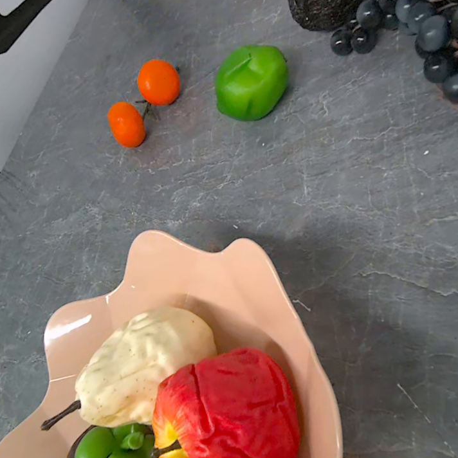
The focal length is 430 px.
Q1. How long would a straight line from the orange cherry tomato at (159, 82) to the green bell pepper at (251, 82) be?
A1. approximately 5.5 in

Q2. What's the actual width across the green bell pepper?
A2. approximately 2.3 in

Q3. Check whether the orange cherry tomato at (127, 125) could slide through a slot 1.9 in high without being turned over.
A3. yep

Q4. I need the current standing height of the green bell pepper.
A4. approximately 1.8 in

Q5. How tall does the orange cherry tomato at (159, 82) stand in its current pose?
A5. approximately 1.5 in

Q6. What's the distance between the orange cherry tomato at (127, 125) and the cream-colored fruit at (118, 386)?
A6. approximately 11.4 in

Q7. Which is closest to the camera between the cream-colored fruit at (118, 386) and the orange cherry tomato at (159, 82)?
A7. the cream-colored fruit

